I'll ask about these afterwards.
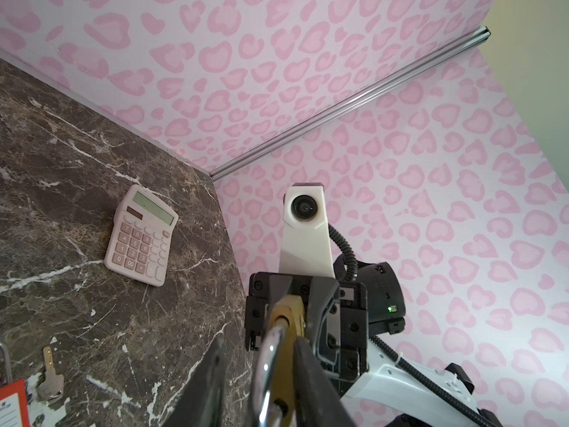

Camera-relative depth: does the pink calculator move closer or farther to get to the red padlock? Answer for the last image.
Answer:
Closer.
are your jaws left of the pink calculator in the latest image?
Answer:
No.
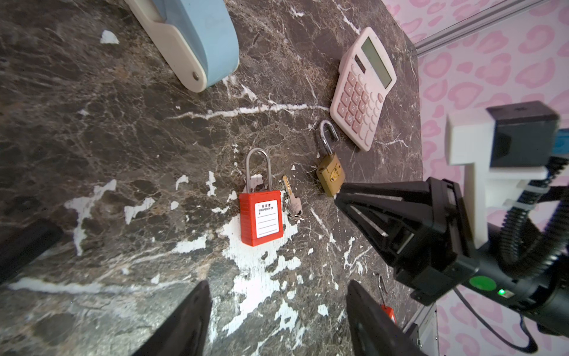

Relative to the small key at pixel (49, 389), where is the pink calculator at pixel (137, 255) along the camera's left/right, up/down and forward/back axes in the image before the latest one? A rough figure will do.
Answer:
2 cm right, 11 cm up, 15 cm forward.
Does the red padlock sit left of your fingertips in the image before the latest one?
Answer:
Yes.
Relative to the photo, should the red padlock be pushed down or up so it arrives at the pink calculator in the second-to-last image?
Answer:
Up.
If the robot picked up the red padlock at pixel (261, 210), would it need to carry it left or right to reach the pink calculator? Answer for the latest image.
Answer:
Right.
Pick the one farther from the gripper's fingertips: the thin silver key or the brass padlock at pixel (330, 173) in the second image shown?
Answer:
The brass padlock.
